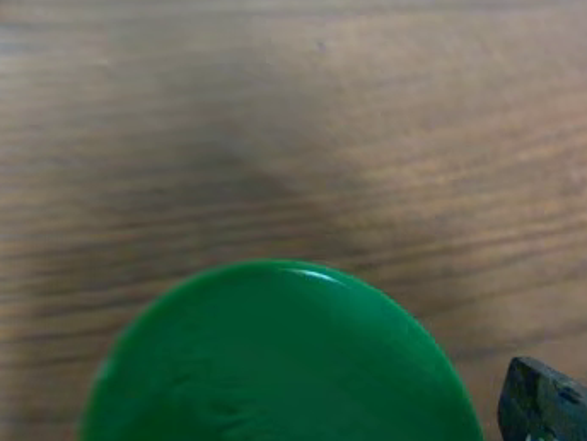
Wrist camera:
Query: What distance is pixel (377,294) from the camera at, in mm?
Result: That's 100 mm.
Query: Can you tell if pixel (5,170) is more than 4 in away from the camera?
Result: Yes.
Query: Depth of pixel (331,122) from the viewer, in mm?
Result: 219 mm, roughly.
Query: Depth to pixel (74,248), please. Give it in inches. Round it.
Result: Maybe 7 in.
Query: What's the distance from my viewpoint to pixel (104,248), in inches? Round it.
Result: Roughly 7 in from the viewpoint.
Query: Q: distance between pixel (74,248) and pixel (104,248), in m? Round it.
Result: About 0.01 m.
